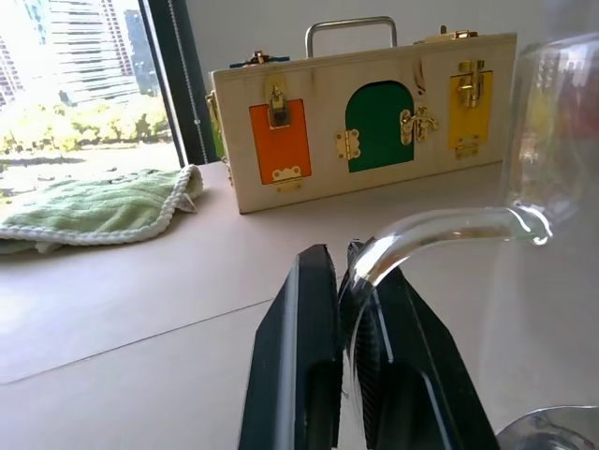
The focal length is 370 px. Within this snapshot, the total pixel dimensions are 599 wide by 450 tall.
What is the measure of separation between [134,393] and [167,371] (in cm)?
1.7

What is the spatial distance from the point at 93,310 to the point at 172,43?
0.582 meters

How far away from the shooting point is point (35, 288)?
0.912ft

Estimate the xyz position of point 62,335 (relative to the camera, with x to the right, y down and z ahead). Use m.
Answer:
(-0.144, 0.066, 0.220)

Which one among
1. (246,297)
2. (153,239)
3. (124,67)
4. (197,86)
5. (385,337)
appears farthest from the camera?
(124,67)

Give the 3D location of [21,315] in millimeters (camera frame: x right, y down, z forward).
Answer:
(-188, 61, 245)

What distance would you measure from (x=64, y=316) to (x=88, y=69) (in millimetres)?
899

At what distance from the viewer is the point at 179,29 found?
0.654m

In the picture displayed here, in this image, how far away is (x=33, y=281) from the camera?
0.945ft

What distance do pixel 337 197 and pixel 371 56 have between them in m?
0.128

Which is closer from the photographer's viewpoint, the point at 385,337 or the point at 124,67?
the point at 385,337

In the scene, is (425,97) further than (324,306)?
Yes

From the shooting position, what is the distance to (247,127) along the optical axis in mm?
322

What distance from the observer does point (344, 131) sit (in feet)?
1.121

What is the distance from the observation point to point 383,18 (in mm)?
365

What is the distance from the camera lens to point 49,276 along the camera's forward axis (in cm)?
29.2

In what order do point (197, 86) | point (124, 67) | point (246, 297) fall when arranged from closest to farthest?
point (246, 297) < point (197, 86) < point (124, 67)

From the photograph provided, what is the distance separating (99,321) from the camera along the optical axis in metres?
0.228

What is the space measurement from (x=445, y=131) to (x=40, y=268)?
1.291 ft

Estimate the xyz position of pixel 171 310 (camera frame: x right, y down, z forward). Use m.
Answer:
(-0.080, 0.053, 0.227)

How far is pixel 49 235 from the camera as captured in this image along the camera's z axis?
0.994 ft

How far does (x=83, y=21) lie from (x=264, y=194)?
83.1 centimetres
